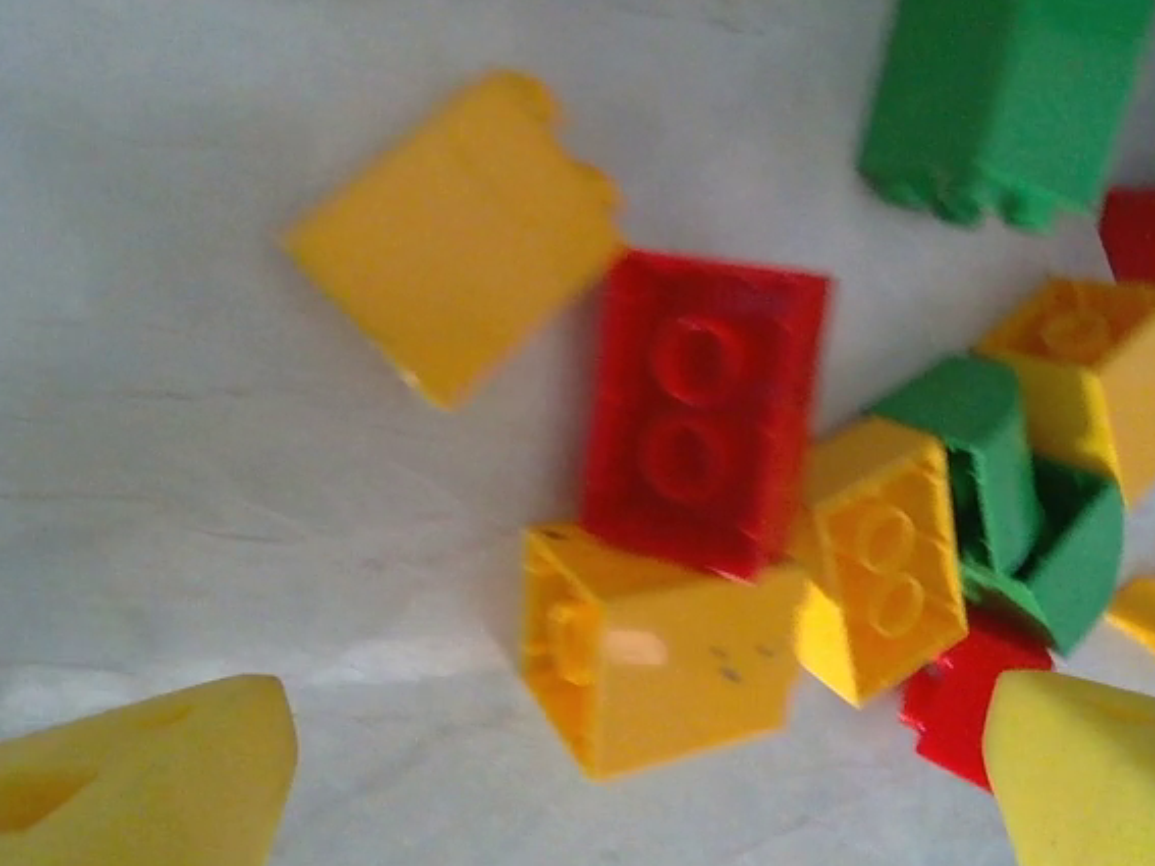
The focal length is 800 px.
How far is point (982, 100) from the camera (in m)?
0.132
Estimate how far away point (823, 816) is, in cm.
20.1
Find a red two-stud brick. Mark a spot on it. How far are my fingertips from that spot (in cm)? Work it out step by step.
Where the fingertips would meet: pixel (638, 717), depth ~ 9.3 cm
Red two-stud brick: pixel (709, 349), depth ~ 12.5 cm
Forward = object depth - fingertip depth = 12.5 - 9.3 = 3.2 cm
Right of the fingertips ~ 1.1 cm
Down from the fingertips ~ -4.5 cm
Total distance = sqrt(forward**2 + right**2 + down**2) = sqrt(3.2**2 + 1.1**2 + (-4.5)**2) = 5.6 cm
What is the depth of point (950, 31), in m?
0.139
